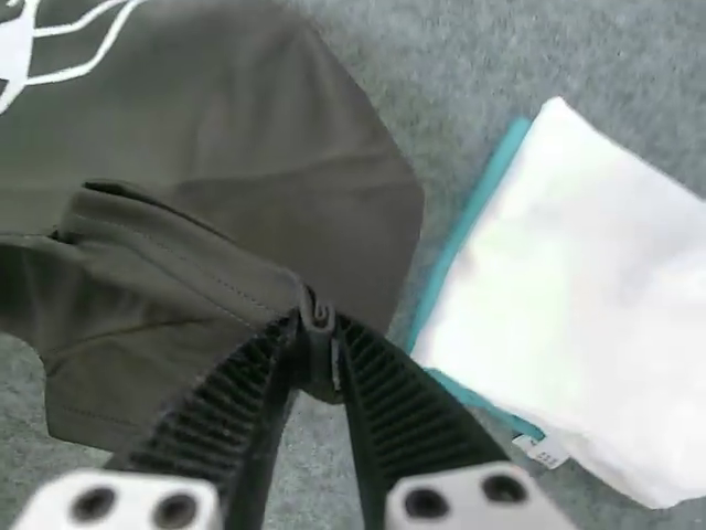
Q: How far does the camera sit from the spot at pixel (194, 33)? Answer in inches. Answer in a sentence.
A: I'd estimate 9.0 inches.
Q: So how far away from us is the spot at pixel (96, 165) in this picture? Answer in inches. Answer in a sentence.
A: That's 8.9 inches.
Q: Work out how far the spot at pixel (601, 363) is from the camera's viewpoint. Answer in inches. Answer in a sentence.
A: It's about 9.0 inches away.
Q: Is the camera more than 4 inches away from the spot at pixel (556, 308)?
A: yep
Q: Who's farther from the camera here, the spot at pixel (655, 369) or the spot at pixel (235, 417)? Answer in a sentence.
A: The spot at pixel (655, 369) is deeper.
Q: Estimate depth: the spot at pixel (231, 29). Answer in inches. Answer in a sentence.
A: It's about 9.1 inches away.
